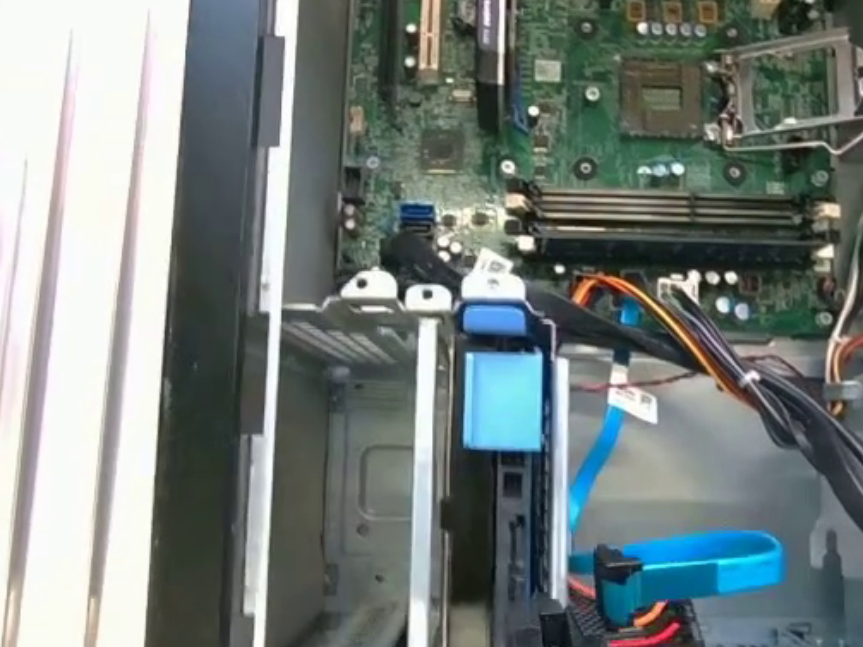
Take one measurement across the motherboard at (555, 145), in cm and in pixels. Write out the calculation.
Real size ≈ 23.5 cm
Edge pixels: (345, 145), (822, 145)
Apparent size = 822 - 345 = 477 px
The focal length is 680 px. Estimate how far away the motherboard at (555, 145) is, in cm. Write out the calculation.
Distance from the camera = focal length · real size / apparent size = 680 · 23.5 / 477 = 33.5 cm
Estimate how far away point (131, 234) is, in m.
0.354
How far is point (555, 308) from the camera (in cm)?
26.7
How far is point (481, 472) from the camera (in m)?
0.189
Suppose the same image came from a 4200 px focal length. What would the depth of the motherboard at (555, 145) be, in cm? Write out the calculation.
Distance from the camera = focal length · real size / apparent size = 4200 · 23.5 / 477 = 206.9 cm
